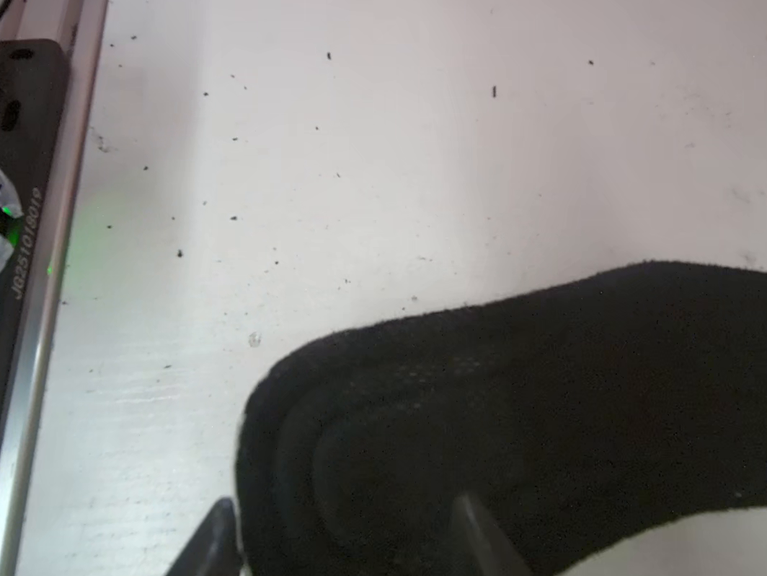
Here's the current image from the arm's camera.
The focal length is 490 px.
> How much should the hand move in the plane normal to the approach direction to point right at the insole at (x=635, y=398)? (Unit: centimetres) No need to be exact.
Go 10cm to the right and 3cm down.
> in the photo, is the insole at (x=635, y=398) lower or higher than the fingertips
In the photo, the insole at (x=635, y=398) appears higher than the fingertips.
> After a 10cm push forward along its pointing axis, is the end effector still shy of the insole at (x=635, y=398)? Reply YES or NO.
NO
